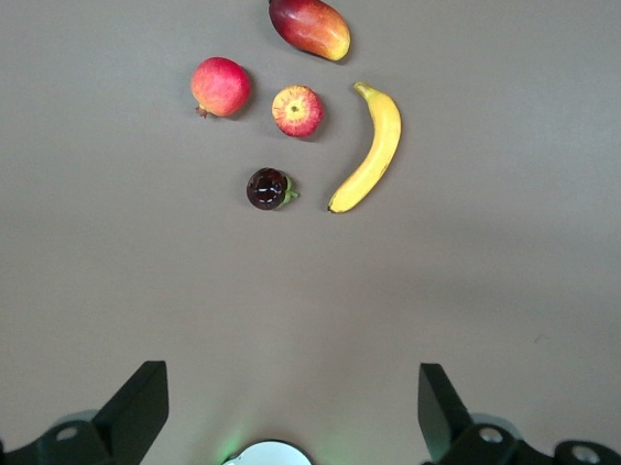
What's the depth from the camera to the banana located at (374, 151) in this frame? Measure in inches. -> 23.3 inches
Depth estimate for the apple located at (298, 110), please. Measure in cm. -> 57.0 centimetres
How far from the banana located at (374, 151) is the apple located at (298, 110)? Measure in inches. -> 4.7 inches
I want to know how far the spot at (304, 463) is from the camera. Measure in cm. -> 74.1 centimetres
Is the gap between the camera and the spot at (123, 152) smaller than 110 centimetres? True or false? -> true
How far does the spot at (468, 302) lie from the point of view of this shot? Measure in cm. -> 66.8 centimetres
